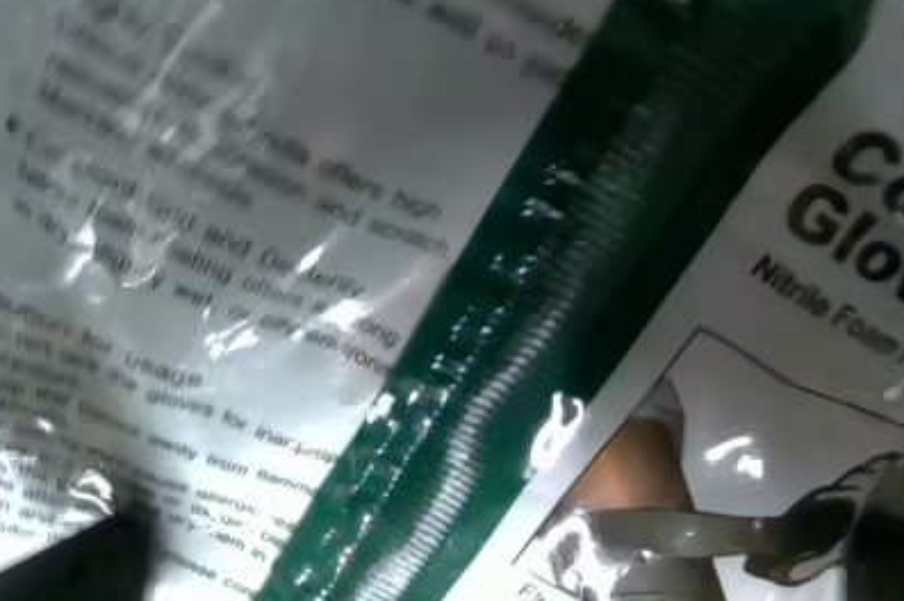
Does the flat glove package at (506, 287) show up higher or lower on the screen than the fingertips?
higher
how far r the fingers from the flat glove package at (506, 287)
37 mm
